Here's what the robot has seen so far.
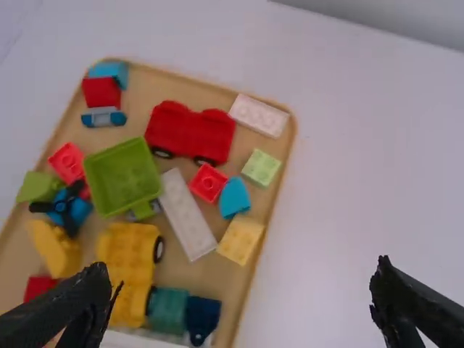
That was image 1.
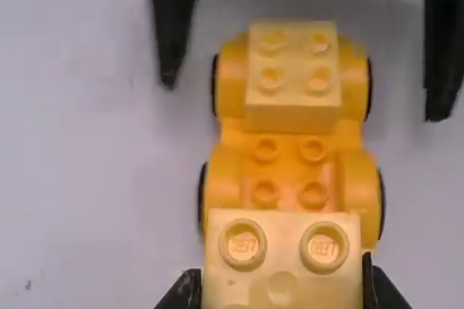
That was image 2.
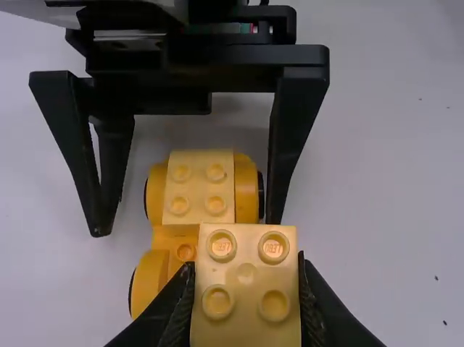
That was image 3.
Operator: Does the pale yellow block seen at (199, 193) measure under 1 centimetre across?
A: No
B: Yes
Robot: A
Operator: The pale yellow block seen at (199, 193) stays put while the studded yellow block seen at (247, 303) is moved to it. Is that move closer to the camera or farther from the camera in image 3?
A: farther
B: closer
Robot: A
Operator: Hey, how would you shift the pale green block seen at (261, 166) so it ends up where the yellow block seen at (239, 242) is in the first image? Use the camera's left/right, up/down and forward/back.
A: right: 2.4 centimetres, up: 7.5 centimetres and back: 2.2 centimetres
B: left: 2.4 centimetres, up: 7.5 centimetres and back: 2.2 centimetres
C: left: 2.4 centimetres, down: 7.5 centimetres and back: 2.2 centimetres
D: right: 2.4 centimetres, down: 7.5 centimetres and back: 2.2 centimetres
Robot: C
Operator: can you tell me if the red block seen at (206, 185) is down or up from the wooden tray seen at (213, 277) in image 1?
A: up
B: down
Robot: A
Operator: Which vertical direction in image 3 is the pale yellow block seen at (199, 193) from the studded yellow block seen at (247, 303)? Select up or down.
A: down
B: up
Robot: B
